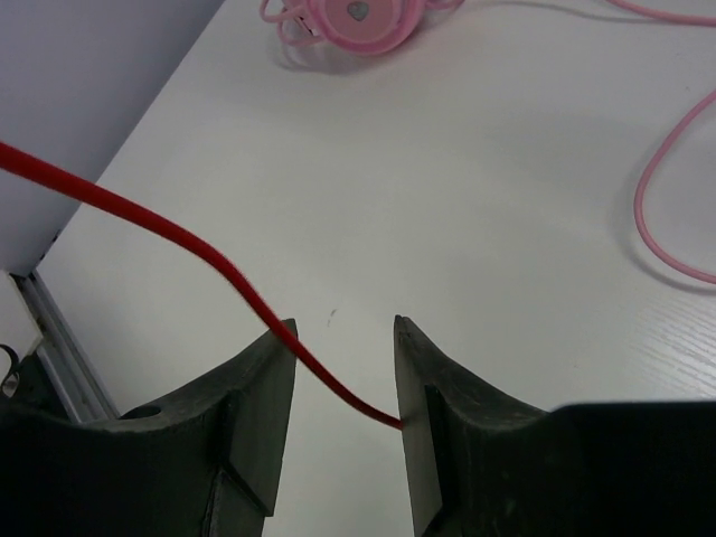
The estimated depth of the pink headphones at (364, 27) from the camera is 35.6 centimetres.
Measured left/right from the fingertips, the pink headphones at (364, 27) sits 1.0 centimetres to the right.
